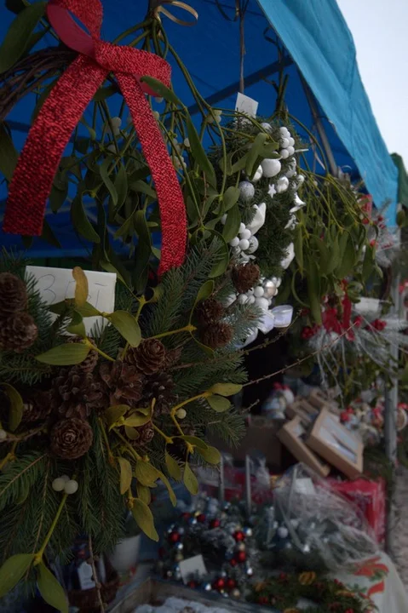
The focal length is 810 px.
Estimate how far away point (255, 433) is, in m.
2.455
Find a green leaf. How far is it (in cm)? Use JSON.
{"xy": [199, 152], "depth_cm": 71.6}
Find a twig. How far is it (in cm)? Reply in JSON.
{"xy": [298, 361], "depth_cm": 92.2}
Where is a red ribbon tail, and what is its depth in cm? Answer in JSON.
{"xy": [158, 174], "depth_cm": 69.3}
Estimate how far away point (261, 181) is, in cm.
92.3
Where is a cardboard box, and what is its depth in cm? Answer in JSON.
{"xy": [336, 444], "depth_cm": 233.5}
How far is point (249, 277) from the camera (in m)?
0.767
